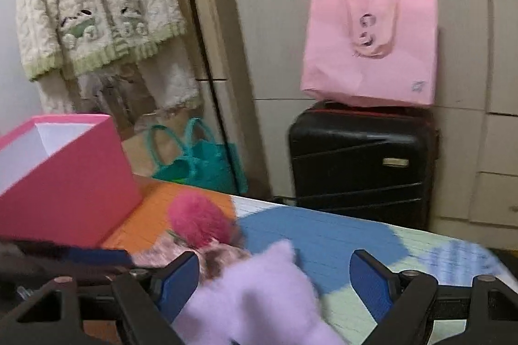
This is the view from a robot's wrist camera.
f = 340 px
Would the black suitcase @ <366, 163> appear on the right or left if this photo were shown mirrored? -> left
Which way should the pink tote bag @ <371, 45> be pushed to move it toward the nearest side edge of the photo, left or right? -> right
